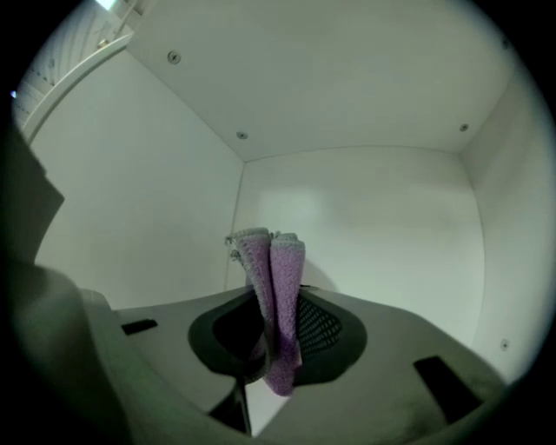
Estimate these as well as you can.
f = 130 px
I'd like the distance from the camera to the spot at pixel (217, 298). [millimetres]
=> 73 millimetres
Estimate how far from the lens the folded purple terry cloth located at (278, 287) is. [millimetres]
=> 88 millimetres
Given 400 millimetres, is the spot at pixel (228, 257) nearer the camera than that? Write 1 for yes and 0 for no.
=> 1
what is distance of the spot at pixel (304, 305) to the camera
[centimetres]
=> 8.2 centimetres
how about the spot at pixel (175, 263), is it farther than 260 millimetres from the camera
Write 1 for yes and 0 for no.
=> 0
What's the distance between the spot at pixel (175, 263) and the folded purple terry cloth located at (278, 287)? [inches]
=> 4.5 inches
